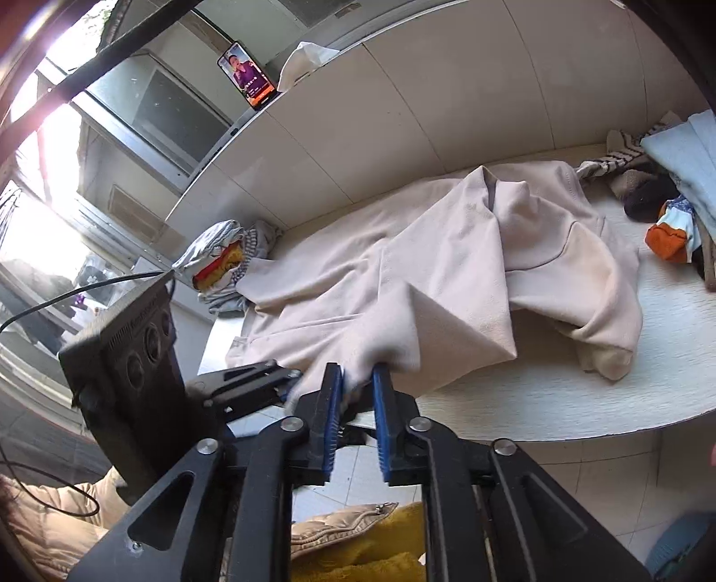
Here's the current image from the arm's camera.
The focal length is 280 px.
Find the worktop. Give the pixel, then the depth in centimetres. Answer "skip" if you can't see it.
column 560, row 402, 20.4 cm
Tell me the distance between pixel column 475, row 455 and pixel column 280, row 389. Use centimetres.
13.9 cm
